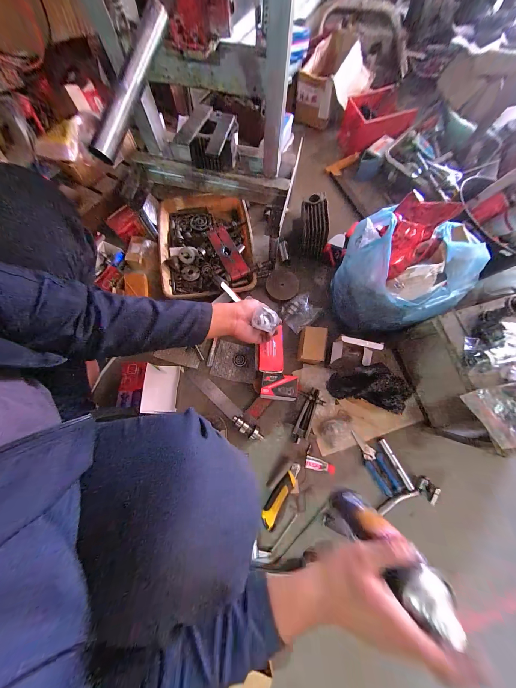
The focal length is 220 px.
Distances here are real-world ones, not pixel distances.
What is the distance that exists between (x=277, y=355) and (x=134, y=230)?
1.989ft

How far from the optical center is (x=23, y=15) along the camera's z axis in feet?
1.155

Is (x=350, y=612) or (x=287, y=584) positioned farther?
(x=287, y=584)

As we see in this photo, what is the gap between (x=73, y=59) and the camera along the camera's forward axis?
58.6cm

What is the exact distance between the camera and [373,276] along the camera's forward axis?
387 mm

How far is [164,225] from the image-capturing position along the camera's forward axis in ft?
2.308

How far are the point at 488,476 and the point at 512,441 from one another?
32.9cm

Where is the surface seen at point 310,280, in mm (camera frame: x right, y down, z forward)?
(174, -211, 727)

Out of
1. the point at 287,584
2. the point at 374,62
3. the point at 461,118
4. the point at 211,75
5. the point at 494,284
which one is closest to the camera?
the point at 287,584

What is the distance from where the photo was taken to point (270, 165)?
0.549 meters

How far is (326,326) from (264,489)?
0.437 m

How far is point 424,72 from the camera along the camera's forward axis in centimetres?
91.8

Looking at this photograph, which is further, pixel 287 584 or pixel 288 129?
pixel 288 129

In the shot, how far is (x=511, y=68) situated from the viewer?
2.335 ft

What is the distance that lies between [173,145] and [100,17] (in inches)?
8.85

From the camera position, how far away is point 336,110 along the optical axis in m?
0.824

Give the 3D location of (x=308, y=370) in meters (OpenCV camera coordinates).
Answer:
(0.145, 0.076, 0.622)

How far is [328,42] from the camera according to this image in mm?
813

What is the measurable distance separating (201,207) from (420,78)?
1.124 meters

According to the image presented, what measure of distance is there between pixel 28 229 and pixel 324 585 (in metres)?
0.949

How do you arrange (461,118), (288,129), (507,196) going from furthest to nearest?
(461,118) > (288,129) > (507,196)

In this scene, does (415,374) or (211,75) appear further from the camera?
(415,374)

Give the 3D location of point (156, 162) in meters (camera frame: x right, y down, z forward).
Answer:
(-0.259, -0.465, 0.558)
